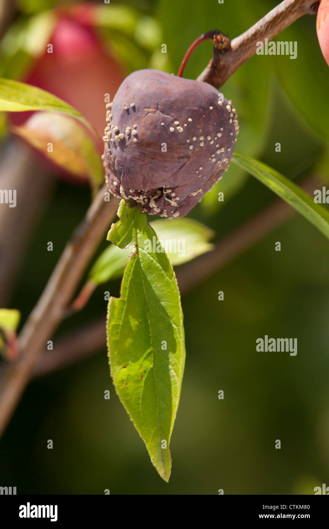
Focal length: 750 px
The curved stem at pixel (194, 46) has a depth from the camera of 20 cm.
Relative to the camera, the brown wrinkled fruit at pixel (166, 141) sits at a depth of 19 cm.
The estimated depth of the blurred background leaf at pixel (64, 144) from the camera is 28 cm.
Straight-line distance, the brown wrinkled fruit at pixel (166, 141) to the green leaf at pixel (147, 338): 6 cm.
